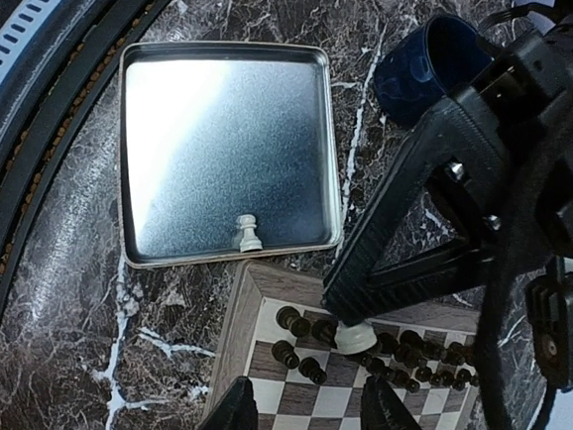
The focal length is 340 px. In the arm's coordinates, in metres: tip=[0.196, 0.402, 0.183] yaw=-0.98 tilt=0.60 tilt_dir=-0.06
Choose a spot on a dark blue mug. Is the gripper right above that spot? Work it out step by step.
Dark blue mug: at (439, 57)
Going straight down, the gripper lands at: (224, 292)
Gap right in the image ≈ 0.181 m
Gap up in the image ≈ 0.206 m
Image right, in the arm's axes = (cos(yaw), sin(yaw)) = (cos(-0.98), sin(-0.98)) = (0.557, -0.830)
Image up, in the arm's axes = (-sin(yaw), cos(yaw)) = (0.830, 0.557)
Move = gap right × image right + gap up × image up = 0.181 × (0.557, -0.830) + 0.206 × (0.830, 0.557) = (0.272, -0.035) m
Goal = tip + move = (0.196, 0.402) + (0.272, -0.035) = (0.468, 0.367) m
Distance to move = √(0.272² + (-0.035)²) = 0.274 m
Lined up (within 0.02 m)? 0.274 ≥ 0.02, so no
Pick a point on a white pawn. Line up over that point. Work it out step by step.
White pawn: at (250, 243)
Going straight down, the gripper lands at: (224, 292)
Gap right in the image ≈ 0.015 m
Gap up in the image ≈ 0.039 m
Image right, in the arm's axes = (cos(yaw), sin(yaw)) = (cos(-0.98), sin(-0.98)) = (0.557, -0.830)
Image up, in the arm's axes = (-sin(yaw), cos(yaw)) = (0.830, 0.557)
Move = gap right × image right + gap up × image up = 0.015 × (0.557, -0.830) + 0.039 × (0.830, 0.557) = (0.041, 0.009) m
Goal = tip + move = (0.196, 0.402) + (0.041, 0.009) = (0.237, 0.411) m
Distance to move = √(0.041² + 0.009²) = 0.042 m
Lined up to begin with (within 0.02 m)? 0.042 ≥ 0.02, so no
